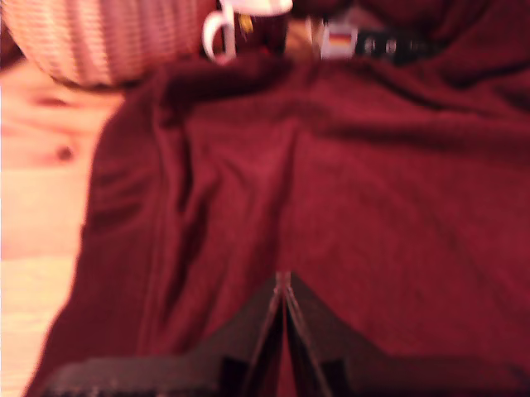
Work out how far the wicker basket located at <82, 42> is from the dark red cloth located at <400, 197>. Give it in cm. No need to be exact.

Roughly 33 centimeters

